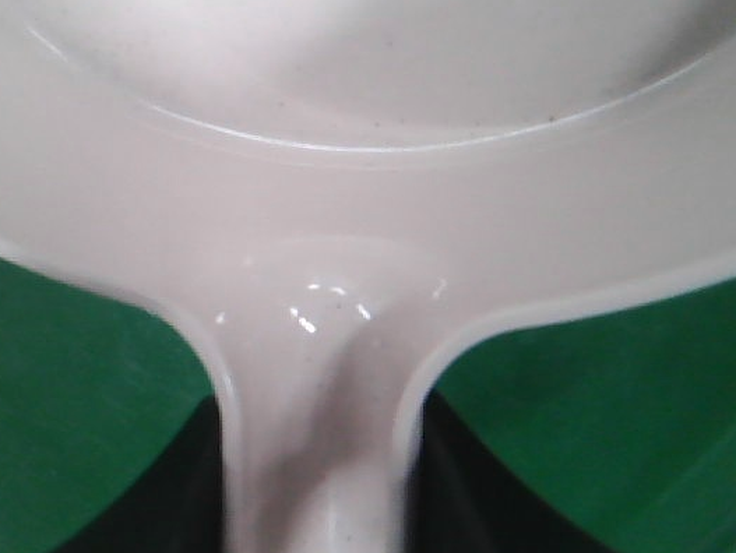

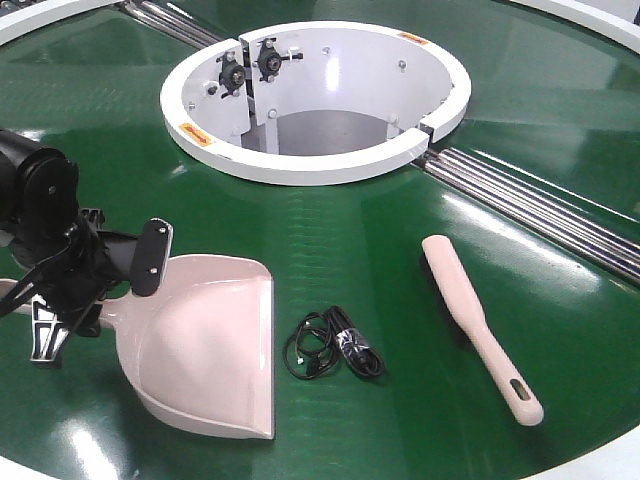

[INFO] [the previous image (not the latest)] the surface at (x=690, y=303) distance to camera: 0.18 metres.
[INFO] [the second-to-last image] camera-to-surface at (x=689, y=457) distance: 0.20 metres.
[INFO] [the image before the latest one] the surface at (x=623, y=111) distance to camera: 0.13 metres.
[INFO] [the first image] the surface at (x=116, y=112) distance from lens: 0.14 metres.
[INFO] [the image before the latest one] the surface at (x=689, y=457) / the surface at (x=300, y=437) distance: 0.14 metres.
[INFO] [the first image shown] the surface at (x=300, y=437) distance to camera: 0.10 metres.
